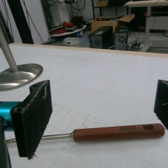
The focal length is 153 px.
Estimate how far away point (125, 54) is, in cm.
46.0
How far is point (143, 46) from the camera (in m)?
1.961
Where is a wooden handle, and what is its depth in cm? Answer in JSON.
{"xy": [118, 132], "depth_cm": 20.5}
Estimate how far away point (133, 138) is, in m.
0.209
